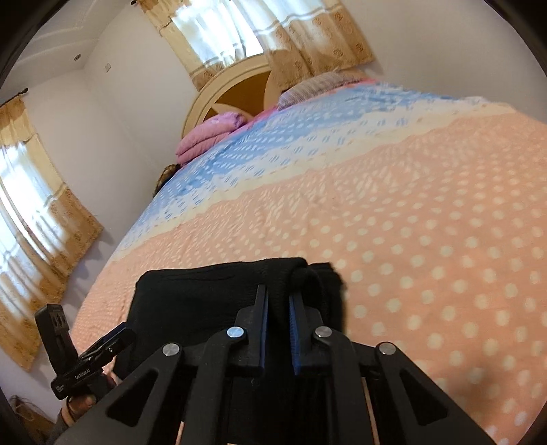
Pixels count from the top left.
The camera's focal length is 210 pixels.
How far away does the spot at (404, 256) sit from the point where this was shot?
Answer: That's 5.4 inches.
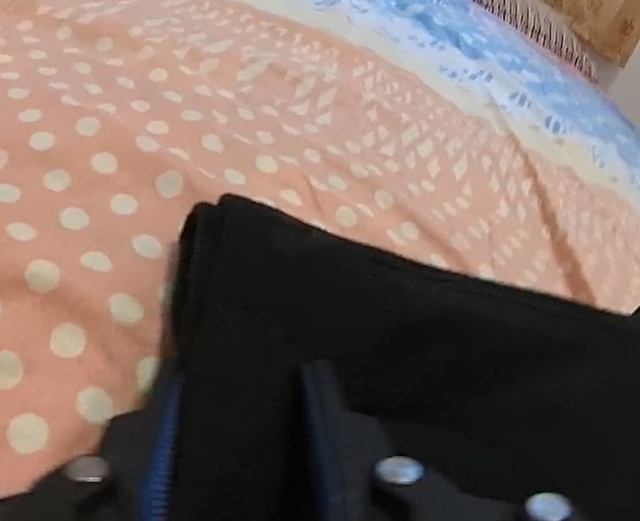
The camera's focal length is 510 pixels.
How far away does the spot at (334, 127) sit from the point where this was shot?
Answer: That's 10.6 inches.
